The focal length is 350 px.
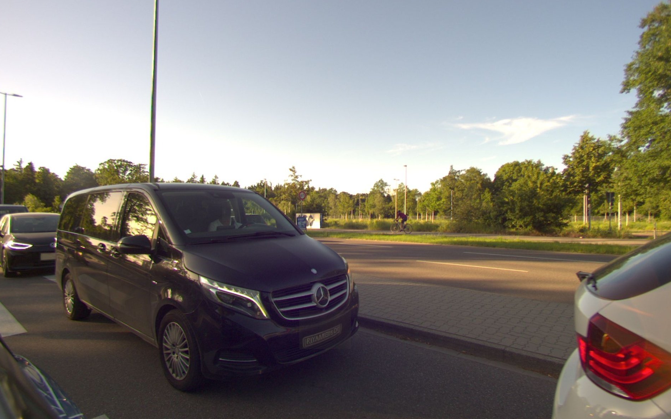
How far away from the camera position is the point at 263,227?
13.9ft

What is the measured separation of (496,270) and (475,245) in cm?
820

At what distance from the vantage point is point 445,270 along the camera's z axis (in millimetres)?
8912

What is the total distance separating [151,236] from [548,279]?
7721mm

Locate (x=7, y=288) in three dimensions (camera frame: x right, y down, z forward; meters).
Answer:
(-6.67, 1.57, 7.09)

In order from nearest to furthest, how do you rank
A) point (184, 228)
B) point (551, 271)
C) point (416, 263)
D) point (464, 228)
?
point (184, 228), point (551, 271), point (416, 263), point (464, 228)

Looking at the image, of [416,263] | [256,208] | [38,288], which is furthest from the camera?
[416,263]

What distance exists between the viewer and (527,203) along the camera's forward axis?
2236cm

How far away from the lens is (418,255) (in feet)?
40.0

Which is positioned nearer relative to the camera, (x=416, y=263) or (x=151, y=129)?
(x=416, y=263)

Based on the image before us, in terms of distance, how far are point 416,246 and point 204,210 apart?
12.2 meters

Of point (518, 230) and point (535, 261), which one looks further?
point (518, 230)

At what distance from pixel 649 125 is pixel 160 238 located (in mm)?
32655

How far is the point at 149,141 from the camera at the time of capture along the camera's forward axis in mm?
11793

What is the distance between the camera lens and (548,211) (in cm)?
2315

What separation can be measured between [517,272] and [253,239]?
735 cm

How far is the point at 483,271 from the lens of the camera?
28.9 feet

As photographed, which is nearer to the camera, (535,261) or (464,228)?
(535,261)

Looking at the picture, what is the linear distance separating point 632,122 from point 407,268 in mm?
30970

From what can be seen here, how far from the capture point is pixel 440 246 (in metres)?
16.7

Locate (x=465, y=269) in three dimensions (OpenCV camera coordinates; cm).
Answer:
(325, 147, 895)

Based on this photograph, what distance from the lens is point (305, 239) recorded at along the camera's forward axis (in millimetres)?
3871

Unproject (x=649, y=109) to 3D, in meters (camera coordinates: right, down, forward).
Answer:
(22.76, -7.08, 26.22)
